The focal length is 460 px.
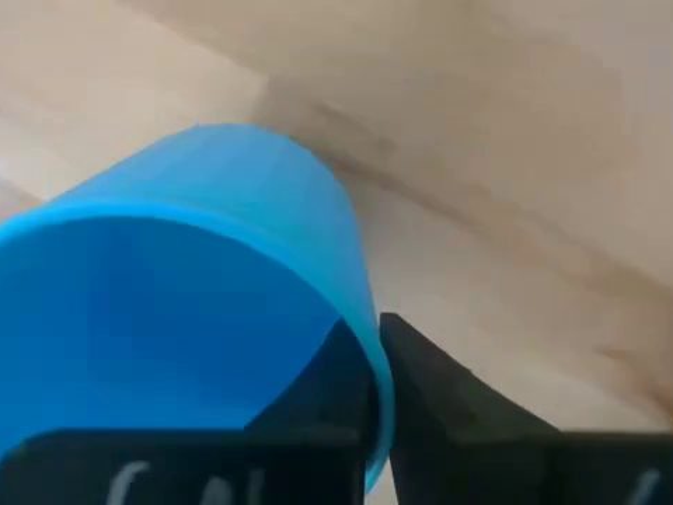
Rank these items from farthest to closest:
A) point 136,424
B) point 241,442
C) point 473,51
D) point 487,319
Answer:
point 487,319, point 473,51, point 136,424, point 241,442

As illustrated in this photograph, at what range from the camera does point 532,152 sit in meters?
0.15

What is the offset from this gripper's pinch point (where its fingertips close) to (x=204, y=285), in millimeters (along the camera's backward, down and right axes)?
(-36, -8, -51)

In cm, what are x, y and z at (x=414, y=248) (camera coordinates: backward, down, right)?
(-17.6, -0.1, 3.0)

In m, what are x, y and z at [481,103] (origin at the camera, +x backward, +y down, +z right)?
(-0.149, -0.048, 0.047)

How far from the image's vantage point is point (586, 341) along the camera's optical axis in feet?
0.60

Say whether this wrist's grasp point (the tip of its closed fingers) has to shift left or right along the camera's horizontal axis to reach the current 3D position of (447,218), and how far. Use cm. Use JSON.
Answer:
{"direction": "right", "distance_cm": 3.1}

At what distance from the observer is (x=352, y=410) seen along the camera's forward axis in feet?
0.20

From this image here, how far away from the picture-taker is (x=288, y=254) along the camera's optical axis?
0.07 m

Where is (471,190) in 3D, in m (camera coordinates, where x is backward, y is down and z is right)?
(-0.162, -0.022, 0.047)

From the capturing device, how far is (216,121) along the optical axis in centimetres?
16.6

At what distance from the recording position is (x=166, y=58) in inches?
6.25

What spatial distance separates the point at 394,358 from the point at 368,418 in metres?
0.02

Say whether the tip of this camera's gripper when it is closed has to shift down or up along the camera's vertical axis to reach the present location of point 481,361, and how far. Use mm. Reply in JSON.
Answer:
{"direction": "down", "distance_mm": 27}

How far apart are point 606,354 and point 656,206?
2.46 inches

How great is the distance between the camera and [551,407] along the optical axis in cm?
19.9

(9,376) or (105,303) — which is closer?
(9,376)

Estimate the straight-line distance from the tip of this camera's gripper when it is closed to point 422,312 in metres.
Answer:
0.08

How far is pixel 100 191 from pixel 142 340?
0.227ft

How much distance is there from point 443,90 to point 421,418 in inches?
4.47

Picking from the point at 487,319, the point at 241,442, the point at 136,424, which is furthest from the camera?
the point at 487,319

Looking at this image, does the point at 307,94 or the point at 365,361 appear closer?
the point at 365,361

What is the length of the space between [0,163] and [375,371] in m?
0.19

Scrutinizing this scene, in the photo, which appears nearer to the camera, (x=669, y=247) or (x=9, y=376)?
(x=9, y=376)

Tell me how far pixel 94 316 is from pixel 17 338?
0.073 feet

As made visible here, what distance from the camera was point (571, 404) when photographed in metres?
0.20

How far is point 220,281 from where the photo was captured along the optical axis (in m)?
0.15
